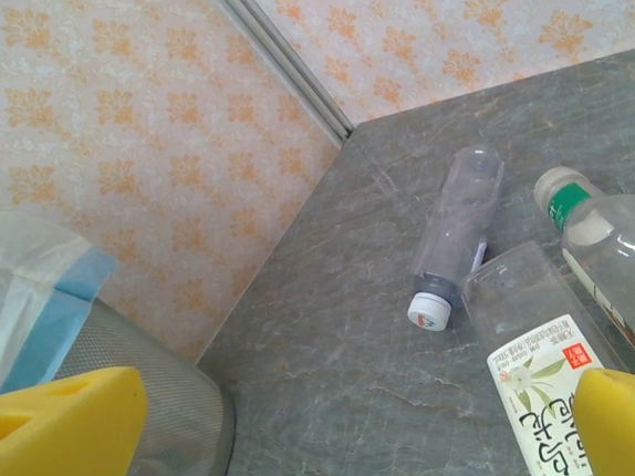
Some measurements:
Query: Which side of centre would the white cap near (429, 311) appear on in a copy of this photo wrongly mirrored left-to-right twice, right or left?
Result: Right.
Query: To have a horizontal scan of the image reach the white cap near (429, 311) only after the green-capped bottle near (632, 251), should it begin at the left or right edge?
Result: Right.
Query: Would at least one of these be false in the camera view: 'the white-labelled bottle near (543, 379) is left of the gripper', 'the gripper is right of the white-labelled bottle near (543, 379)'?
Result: Yes.
